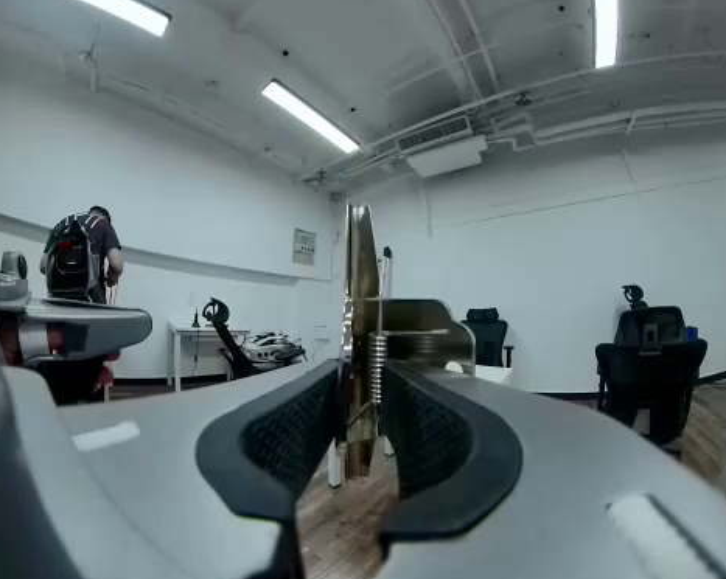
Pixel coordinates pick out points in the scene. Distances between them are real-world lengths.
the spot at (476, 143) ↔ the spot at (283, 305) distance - 25.3 ft
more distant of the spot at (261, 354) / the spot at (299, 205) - The spot at (299, 205)
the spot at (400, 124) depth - 20.1 ft
